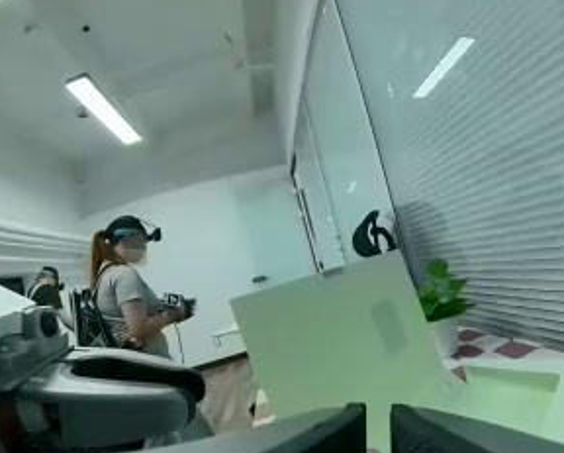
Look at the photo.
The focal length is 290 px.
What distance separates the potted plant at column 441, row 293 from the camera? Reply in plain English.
Relative to the camera, the potted plant at column 441, row 293 sits at a depth of 555 mm.
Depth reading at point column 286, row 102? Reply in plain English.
Measured from the camera, point column 286, row 102 is 3037 mm away.
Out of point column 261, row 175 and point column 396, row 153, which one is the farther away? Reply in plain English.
Between point column 261, row 175 and point column 396, row 153, the more distant from the lens is point column 261, row 175.
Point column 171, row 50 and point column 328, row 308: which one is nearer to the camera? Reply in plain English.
Comparing how far point column 171, row 50 and point column 328, row 308 are from the camera, the nearer is point column 328, row 308.
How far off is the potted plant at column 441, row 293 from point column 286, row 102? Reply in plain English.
From point column 286, row 102 to the potted plant at column 441, row 293 it is 2875 mm.
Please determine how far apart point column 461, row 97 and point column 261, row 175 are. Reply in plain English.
Measured in 3D, the distance from point column 461, row 97 to point column 261, row 175 is 3673 mm.
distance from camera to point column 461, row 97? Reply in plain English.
By my estimate, point column 461, row 97 is 586 mm from the camera.
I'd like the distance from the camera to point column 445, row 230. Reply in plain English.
In this image, the depth of point column 445, row 230 is roughly 768 mm.
